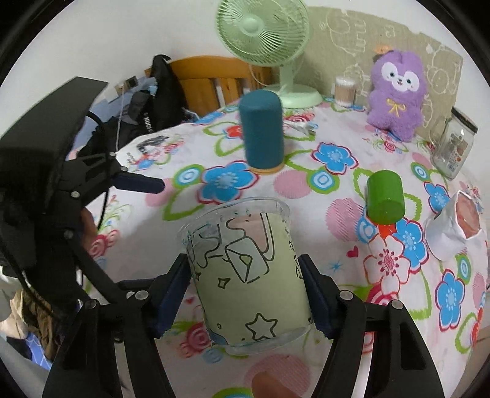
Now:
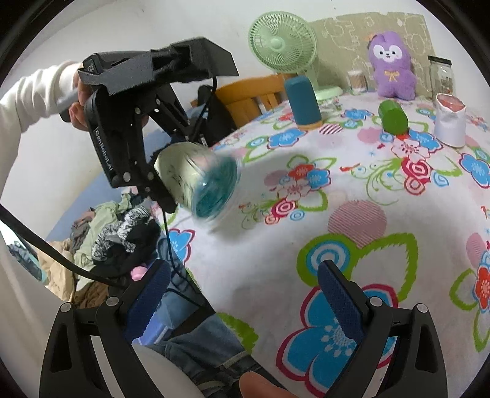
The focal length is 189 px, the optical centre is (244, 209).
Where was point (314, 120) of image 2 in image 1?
[272, 164]
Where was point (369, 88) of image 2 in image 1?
[356, 104]
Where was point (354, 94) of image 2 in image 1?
[335, 108]
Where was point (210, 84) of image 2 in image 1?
[168, 54]
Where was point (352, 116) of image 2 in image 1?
[328, 160]
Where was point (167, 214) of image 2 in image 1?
[83, 277]
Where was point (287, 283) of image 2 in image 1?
out of view
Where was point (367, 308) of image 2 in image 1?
on the gripper
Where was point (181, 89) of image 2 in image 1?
[137, 55]
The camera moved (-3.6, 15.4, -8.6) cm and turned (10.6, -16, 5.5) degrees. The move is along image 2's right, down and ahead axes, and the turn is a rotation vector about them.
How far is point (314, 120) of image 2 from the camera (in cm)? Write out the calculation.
In image 1: (272, 164)
Lens distortion: too large to triangulate
Depth ≈ 32.8 cm
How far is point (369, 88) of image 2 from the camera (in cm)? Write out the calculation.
In image 1: (356, 104)
Lens distortion: too large to triangulate
Depth ≈ 43.7 cm
